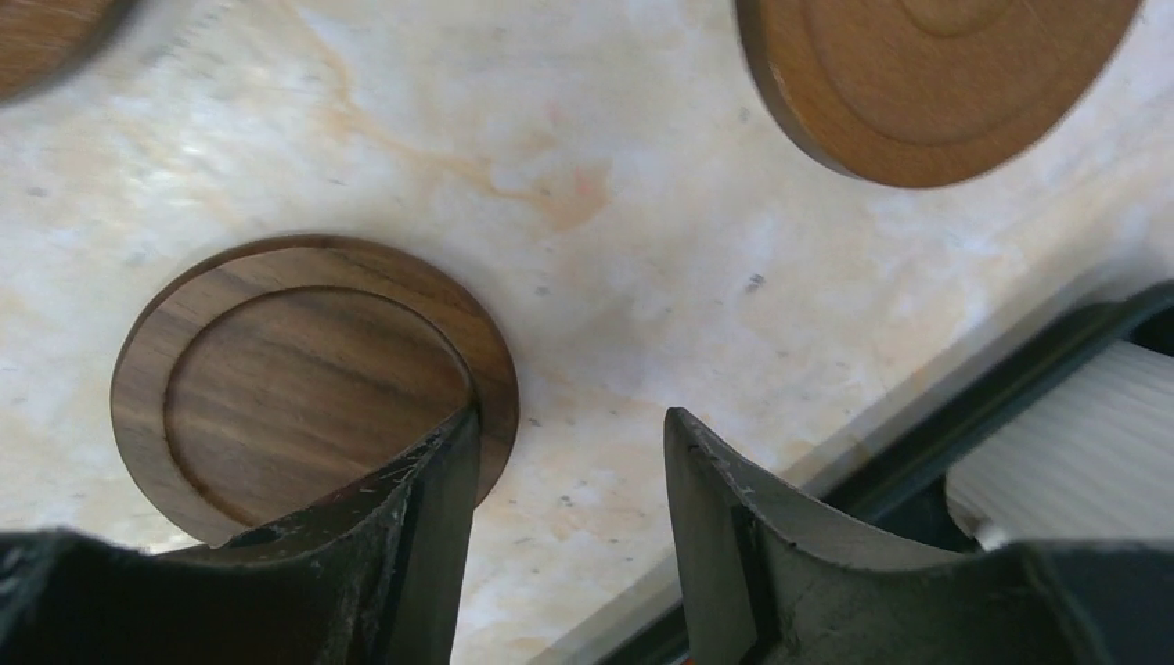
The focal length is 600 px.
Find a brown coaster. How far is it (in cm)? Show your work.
Position in the image: (308, 352)
Endpoints: (113, 414), (506, 346)
Size in pixels = √((506 − 113)² + (414 − 346)²) = 399 px
Real size ≈ 8.7 cm
Distance = focal length × real size ÷ size in pixels = 600 × 8.7 ÷ 399 = 13.1 cm
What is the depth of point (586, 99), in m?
0.134
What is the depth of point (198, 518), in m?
0.144
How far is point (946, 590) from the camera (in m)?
0.041
